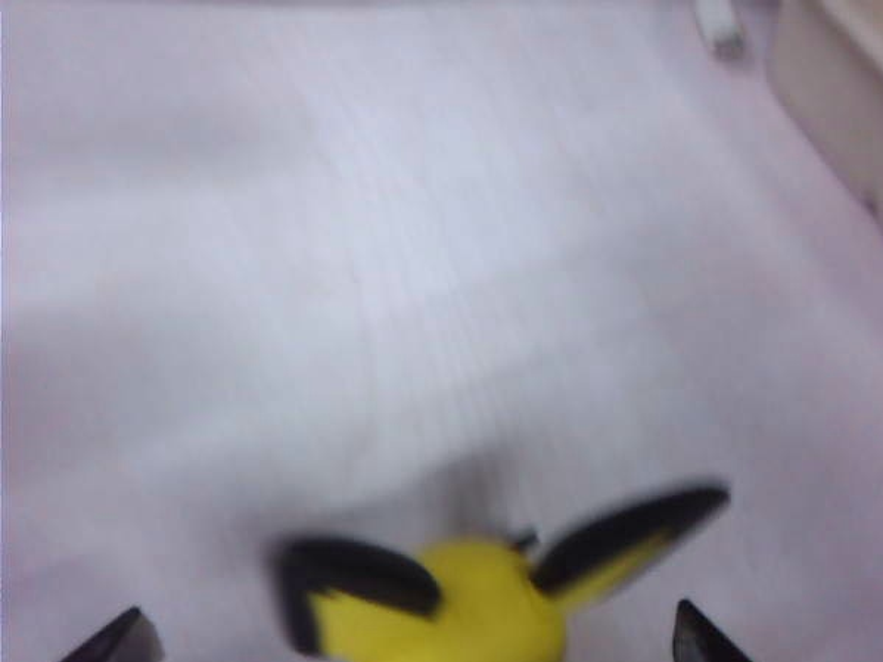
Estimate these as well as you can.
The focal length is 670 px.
* **Euclidean distance to the yellow black-eared Pichu at pixel (460, 625) from fingertips:** 0.3 inches
